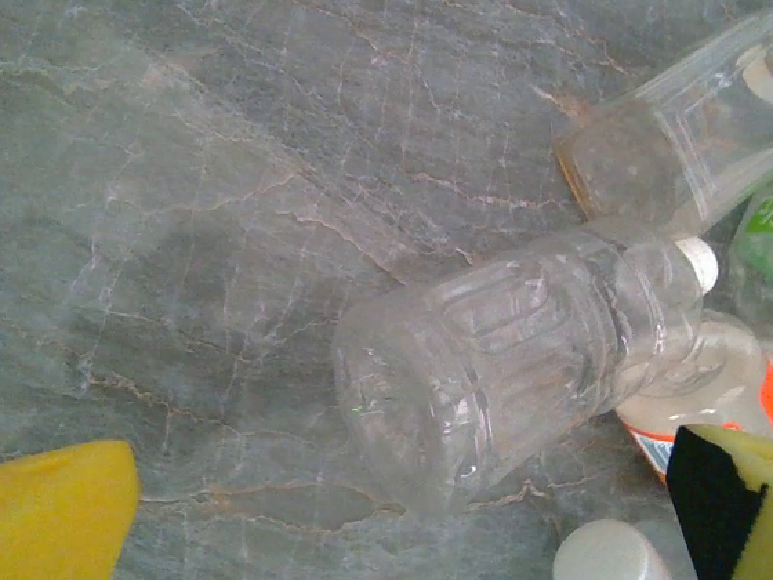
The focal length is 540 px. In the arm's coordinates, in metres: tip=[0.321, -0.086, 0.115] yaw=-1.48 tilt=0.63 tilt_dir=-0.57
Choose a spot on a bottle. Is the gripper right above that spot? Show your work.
Bottle: pixel (470, 370)
Where the gripper would land: (281, 364)
Offset right in the picture ≈ 0.034 m
Offset up in the picture ≈ 0.007 m
Picture right, in the arm's axes = (cos(yaw), sin(yaw)) = (cos(-1.48), sin(-1.48)) = (0.091, -0.996)
Picture up, in the arm's axes = (-sin(yaw), cos(yaw)) = (0.996, 0.091)
Move = offset right × picture right + offset up × picture up = 0.034 × (0.091, -0.996) + 0.007 × (0.996, 0.091) = (0.010, -0.033) m
New position = tip + move = (0.321, -0.086) + (0.010, -0.033) = (0.331, -0.119) m
Distance to move = √(0.010² + (-0.033)²) = 0.034 m
Lined up (within 0.02 m)? 0.034 ≥ 0.02, so no
